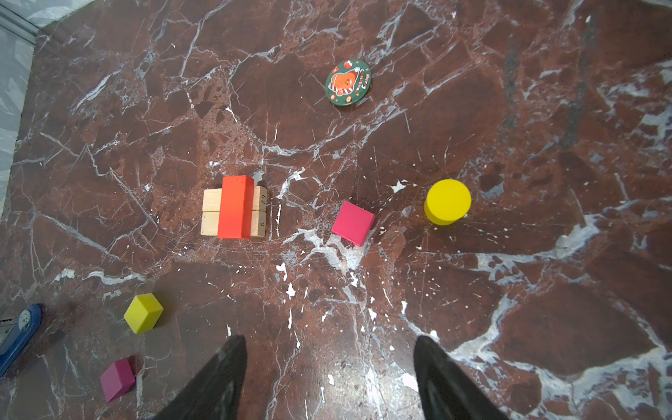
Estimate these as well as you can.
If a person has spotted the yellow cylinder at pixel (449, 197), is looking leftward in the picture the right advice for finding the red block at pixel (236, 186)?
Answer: yes
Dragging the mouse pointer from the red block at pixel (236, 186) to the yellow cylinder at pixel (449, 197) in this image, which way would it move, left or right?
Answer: right
